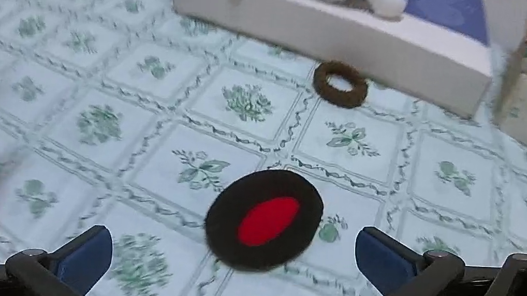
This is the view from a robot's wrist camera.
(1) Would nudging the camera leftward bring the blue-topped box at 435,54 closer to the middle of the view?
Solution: no
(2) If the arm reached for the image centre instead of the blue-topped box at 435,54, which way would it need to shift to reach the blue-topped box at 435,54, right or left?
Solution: right
